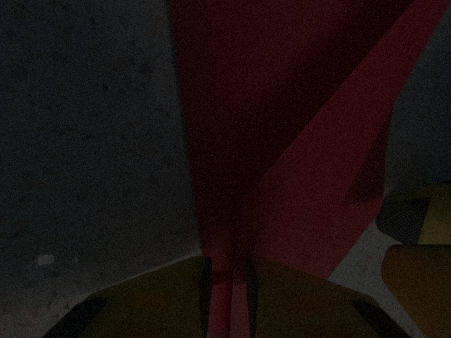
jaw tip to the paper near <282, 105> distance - 58 millimetres
